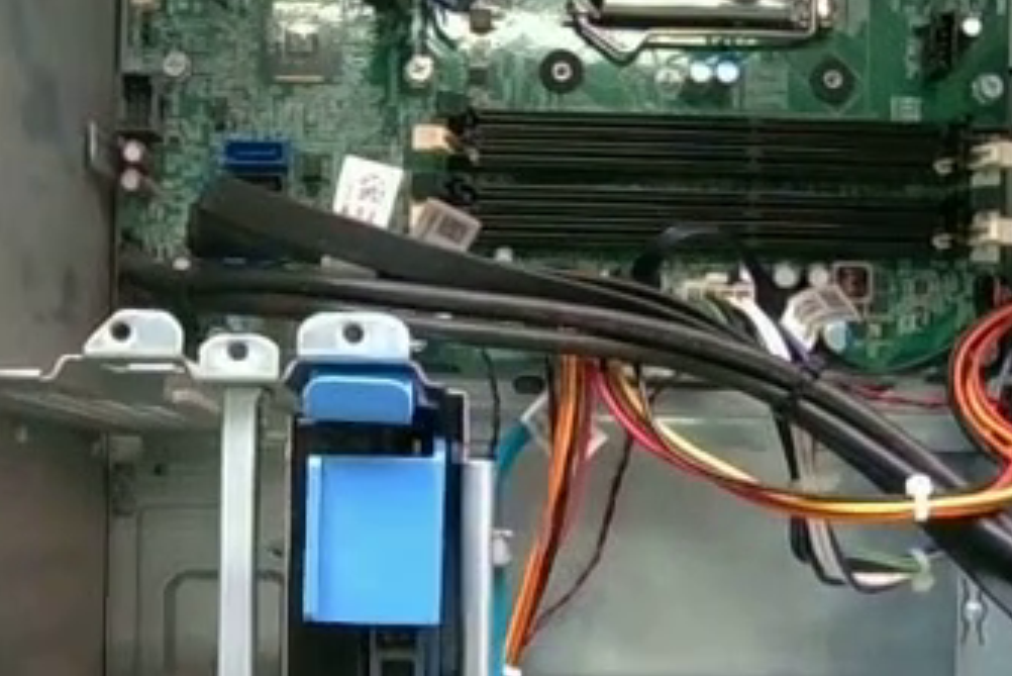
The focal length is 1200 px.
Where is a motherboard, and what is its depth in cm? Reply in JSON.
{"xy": [531, 16], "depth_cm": 32.7}
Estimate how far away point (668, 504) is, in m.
0.345
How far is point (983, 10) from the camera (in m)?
0.331
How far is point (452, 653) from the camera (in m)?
0.196
